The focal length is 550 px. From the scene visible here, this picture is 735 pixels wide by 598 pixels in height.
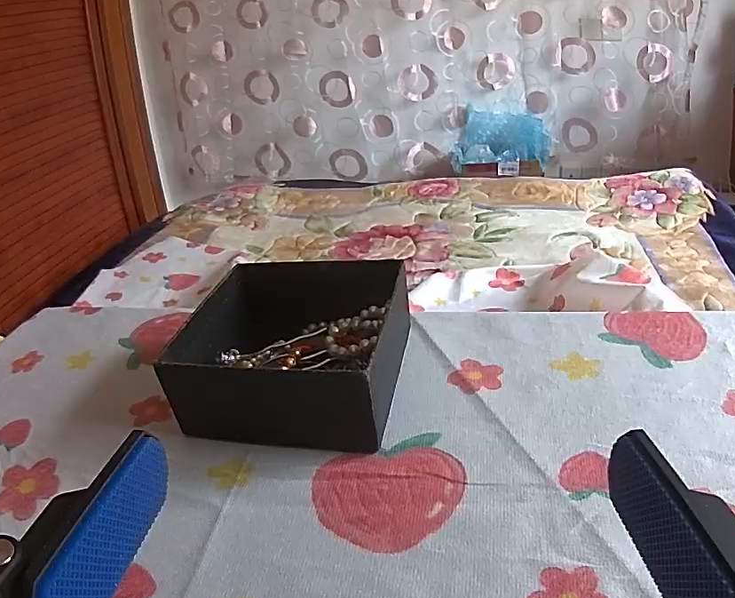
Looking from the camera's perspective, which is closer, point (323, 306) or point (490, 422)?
point (490, 422)

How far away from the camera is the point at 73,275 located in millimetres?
1189

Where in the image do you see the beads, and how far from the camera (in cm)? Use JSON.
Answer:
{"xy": [336, 344], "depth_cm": 34.3}

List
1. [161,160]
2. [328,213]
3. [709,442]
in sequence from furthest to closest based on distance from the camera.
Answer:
[161,160], [328,213], [709,442]

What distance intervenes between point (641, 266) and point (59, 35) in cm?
142.9

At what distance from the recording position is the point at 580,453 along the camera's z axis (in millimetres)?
272

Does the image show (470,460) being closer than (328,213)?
Yes

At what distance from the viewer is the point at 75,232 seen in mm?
1202

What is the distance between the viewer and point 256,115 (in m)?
2.205

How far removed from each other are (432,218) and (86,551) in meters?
1.303

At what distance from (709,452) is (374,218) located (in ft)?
3.872

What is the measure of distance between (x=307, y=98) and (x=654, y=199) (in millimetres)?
1445

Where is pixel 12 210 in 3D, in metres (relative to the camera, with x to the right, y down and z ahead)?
(-0.765, -0.185, 0.988)

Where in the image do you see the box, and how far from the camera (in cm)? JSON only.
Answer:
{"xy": [294, 389], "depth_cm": 28.4}

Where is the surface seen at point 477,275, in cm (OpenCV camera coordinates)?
(20.7, -4.3, 102.2)

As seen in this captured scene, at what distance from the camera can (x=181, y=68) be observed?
84.53 inches

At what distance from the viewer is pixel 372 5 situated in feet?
6.251

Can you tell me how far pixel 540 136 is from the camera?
192.5 cm

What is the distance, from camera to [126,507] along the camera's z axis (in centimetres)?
9.2
